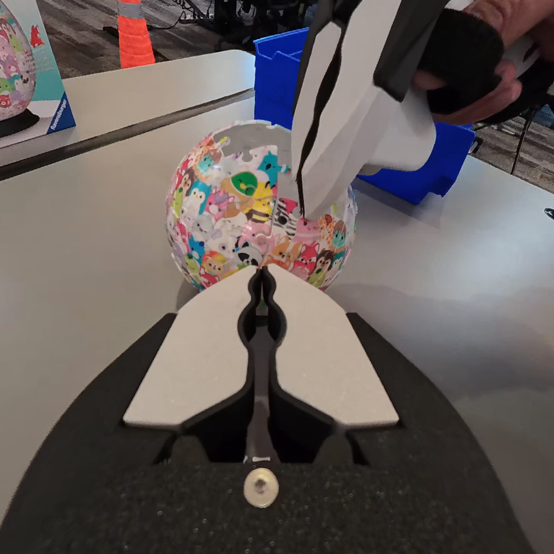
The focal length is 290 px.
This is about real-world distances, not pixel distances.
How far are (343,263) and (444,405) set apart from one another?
0.12m

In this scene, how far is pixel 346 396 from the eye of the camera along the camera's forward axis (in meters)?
0.07

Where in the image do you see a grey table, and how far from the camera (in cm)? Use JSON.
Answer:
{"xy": [54, 261], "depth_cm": 22.9}

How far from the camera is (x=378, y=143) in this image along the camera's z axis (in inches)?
4.67

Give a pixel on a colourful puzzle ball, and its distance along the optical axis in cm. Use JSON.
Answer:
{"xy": [258, 213], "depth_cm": 14.3}

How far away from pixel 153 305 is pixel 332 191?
0.548 feet

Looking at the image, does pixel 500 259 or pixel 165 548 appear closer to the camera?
pixel 165 548

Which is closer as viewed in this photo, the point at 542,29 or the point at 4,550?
the point at 4,550

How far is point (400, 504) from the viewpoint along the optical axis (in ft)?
0.15

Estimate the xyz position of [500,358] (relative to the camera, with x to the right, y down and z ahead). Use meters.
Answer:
(0.200, 0.074, 0.263)

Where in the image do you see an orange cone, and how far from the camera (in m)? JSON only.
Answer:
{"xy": [131, 14], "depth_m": 1.409}

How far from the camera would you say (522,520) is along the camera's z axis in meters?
0.18

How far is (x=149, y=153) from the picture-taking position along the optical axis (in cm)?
34.8

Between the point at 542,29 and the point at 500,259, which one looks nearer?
the point at 542,29

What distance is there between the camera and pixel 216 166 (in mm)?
148

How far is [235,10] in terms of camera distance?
2.79 meters

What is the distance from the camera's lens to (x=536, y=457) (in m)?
0.21

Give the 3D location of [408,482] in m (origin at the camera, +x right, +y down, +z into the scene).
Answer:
(0.024, 0.038, 0.053)

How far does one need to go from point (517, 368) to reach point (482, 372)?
0.04 m

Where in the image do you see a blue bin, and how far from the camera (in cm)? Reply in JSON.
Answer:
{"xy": [413, 186], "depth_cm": 38.1}

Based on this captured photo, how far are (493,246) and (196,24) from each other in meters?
3.82
